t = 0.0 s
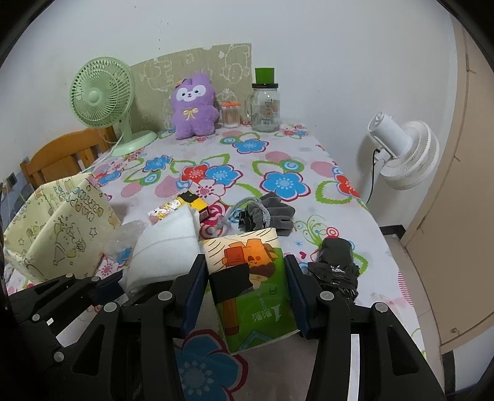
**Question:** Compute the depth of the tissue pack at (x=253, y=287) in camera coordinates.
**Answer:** The camera sees the tissue pack at (x=253, y=287) at a depth of 99 mm.

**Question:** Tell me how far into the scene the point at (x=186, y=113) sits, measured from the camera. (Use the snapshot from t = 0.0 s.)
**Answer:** The z-distance from the camera to the point at (x=186, y=113) is 466 mm.

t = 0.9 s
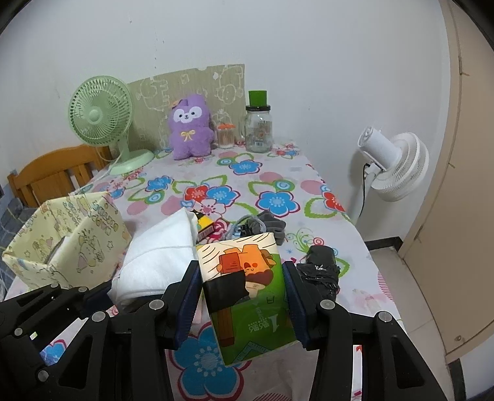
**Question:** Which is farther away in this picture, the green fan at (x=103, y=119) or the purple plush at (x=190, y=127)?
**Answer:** Measured from the camera, the farther of the green fan at (x=103, y=119) and the purple plush at (x=190, y=127) is the purple plush.

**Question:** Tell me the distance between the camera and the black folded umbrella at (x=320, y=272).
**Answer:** From the viewpoint of this photo, the black folded umbrella at (x=320, y=272) is 207 mm away.

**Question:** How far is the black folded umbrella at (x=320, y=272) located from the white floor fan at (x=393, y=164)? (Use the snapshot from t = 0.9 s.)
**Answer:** The real-world distance between the black folded umbrella at (x=320, y=272) and the white floor fan at (x=393, y=164) is approximately 601 mm.

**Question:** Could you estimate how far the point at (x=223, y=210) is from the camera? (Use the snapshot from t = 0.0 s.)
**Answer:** The point at (x=223, y=210) appears at a camera distance of 264 mm.

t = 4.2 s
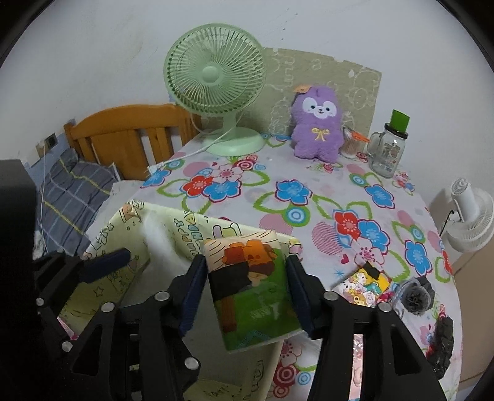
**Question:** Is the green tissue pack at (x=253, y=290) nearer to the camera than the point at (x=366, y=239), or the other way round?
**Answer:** Comparing the point at (x=366, y=239) and the green tissue pack at (x=253, y=290), the smaller distance from the camera belongs to the green tissue pack at (x=253, y=290).

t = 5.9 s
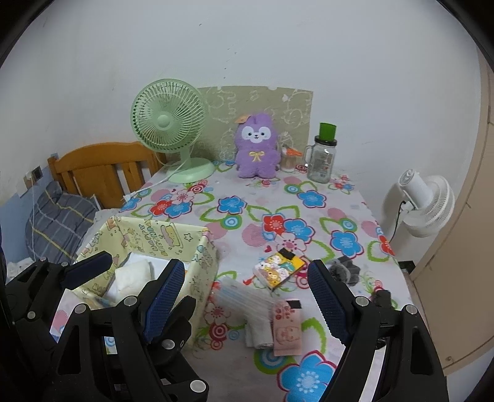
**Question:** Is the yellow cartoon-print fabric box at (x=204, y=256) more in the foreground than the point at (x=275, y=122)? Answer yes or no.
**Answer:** Yes

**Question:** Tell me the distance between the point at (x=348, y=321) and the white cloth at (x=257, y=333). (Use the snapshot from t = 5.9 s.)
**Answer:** The Euclidean distance from the point at (x=348, y=321) to the white cloth at (x=257, y=333) measures 198 mm.

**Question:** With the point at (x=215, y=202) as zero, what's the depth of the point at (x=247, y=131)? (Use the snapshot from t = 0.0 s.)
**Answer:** Measured from the camera, the point at (x=247, y=131) sits behind the point at (x=215, y=202) by 236 mm.

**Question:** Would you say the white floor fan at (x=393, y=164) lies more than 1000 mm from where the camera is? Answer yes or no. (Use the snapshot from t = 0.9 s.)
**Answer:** No

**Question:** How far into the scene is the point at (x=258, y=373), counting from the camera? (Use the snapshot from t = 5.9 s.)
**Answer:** The camera sees the point at (x=258, y=373) at a depth of 182 mm.

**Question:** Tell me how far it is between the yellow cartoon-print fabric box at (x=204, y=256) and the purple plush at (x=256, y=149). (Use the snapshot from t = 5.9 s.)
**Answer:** distance from the yellow cartoon-print fabric box at (x=204, y=256) to the purple plush at (x=256, y=149) is roughly 408 mm

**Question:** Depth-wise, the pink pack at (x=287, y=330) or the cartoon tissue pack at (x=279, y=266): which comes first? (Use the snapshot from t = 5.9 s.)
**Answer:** Of the two, the pink pack at (x=287, y=330) and the cartoon tissue pack at (x=279, y=266), the one nearest the camera is the pink pack.

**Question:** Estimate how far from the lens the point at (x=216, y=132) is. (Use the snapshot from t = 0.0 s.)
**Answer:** The camera sees the point at (x=216, y=132) at a depth of 520 mm.

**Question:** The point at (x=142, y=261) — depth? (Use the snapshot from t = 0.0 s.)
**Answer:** The scene depth at the point at (x=142, y=261) is 117 mm.

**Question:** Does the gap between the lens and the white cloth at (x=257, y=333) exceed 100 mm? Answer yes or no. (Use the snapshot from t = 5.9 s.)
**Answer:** Yes

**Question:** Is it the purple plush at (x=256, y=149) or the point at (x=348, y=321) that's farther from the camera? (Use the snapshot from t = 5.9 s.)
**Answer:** Comparing the point at (x=348, y=321) and the purple plush at (x=256, y=149), the more distant object is the purple plush at (x=256, y=149).

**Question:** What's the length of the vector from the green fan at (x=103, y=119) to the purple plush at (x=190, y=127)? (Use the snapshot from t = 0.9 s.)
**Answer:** Going straight from the green fan at (x=103, y=119) to the purple plush at (x=190, y=127) covers 261 mm.

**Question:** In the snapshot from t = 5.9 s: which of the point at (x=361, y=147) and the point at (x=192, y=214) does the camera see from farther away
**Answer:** Of the point at (x=361, y=147) and the point at (x=192, y=214), the one farther from the camera is the point at (x=361, y=147).

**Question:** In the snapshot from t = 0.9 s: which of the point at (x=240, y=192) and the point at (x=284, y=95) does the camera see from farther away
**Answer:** Between the point at (x=240, y=192) and the point at (x=284, y=95), the object deeper in the scene is the point at (x=284, y=95).

